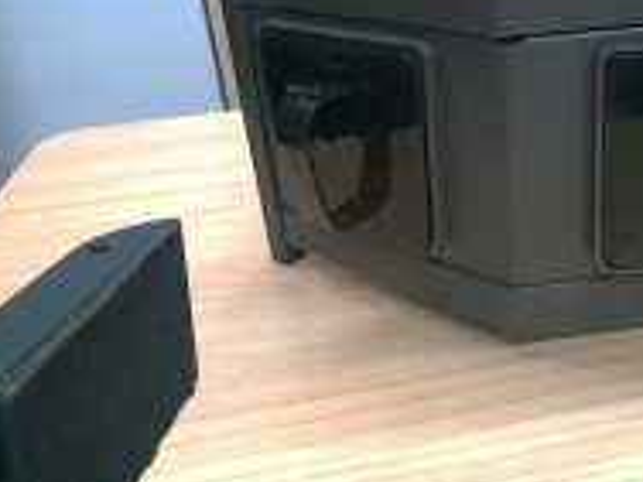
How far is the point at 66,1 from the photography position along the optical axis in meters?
1.438

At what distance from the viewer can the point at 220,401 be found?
25.2 centimetres

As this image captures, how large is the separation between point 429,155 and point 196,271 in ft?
0.476

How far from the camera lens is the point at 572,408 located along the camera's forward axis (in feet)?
0.729

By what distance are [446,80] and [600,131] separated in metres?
0.045

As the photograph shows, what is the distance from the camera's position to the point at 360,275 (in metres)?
0.305

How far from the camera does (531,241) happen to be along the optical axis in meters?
0.216

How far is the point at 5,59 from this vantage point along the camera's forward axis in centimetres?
149.3

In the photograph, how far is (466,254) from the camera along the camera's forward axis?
234mm

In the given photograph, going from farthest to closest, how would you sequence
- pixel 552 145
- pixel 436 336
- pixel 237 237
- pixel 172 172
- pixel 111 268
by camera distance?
pixel 172 172 > pixel 237 237 > pixel 436 336 > pixel 552 145 > pixel 111 268

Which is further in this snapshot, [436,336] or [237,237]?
[237,237]

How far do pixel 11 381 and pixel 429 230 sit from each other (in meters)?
0.177

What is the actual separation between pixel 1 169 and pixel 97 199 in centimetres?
129.5

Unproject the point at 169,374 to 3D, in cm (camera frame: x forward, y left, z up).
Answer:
(9.6, 1.8, -1.6)

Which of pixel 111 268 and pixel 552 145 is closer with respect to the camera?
pixel 111 268

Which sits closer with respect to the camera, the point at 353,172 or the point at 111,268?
the point at 111,268

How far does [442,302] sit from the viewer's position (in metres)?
0.255

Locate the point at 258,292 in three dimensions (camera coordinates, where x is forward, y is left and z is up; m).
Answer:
(0.307, 0.024, -0.020)

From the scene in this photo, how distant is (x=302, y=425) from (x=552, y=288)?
0.088 meters

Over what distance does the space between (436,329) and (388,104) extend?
8.9cm

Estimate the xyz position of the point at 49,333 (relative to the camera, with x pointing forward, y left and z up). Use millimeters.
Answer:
(74, 25, -8)

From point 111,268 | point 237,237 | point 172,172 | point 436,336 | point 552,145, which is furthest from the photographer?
point 172,172

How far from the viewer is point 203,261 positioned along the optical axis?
33.8 centimetres
